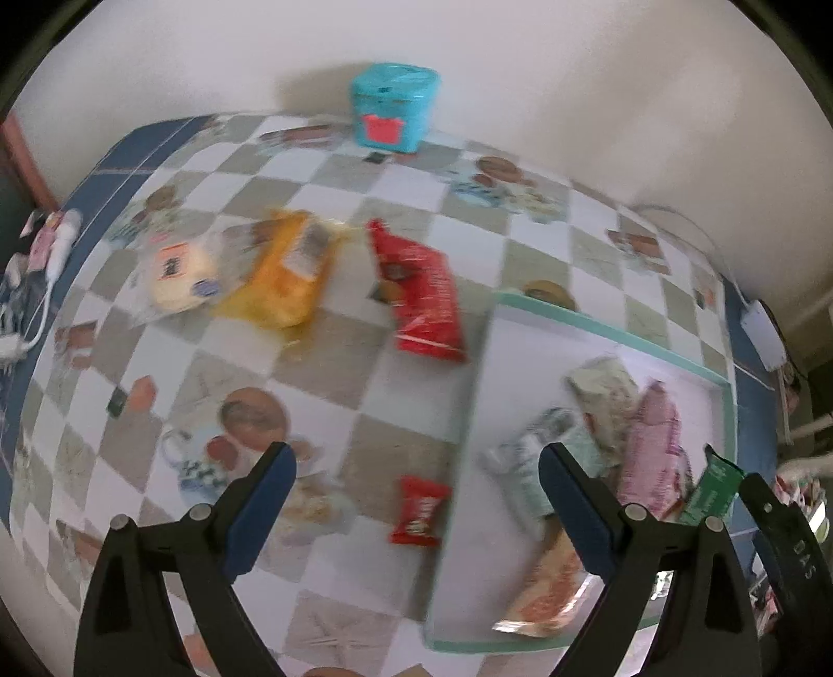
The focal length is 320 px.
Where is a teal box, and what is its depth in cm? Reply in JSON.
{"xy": [393, 115], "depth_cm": 24.6}
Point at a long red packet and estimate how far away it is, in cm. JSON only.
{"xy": [422, 297], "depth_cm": 16.6}
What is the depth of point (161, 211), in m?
0.241
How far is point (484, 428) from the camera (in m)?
0.201
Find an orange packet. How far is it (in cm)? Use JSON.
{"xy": [287, 276], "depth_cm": 18.1}
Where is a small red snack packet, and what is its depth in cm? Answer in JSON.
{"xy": [419, 511], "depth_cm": 16.8}
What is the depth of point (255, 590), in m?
0.146
